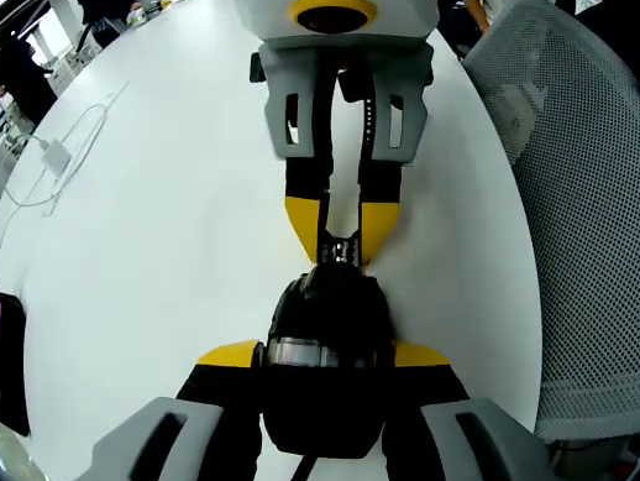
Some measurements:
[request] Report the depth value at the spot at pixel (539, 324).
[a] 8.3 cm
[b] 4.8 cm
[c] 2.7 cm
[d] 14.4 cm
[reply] d
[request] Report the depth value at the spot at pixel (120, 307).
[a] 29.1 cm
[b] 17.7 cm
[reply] b
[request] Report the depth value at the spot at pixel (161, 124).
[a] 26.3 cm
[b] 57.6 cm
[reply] a
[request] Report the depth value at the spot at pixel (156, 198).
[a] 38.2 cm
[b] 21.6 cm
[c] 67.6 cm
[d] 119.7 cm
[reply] b
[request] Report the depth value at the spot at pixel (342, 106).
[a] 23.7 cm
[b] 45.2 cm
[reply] a
